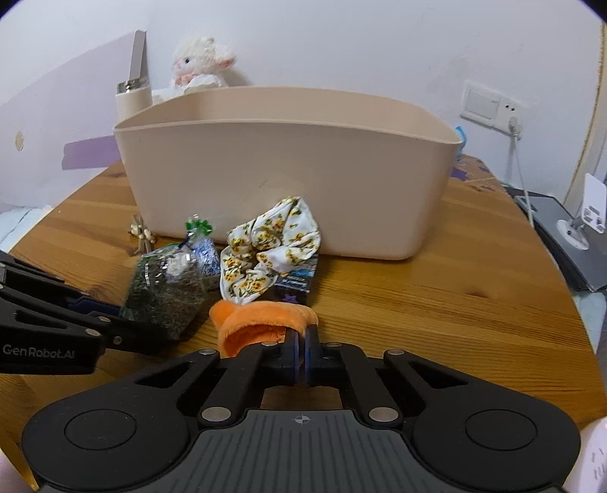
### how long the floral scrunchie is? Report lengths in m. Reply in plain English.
The overall length of the floral scrunchie works out to 0.080 m.

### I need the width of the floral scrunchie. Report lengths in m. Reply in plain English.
A grasp on the floral scrunchie requires a jaw opening of about 0.044 m.

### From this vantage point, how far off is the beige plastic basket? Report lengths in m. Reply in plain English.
In this image, the depth of the beige plastic basket is roughly 0.174 m.

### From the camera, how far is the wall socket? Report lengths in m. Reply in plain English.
The wall socket appears at a camera distance of 0.460 m.

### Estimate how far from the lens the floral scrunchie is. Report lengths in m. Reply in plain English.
The floral scrunchie is at a depth of 0.194 m.

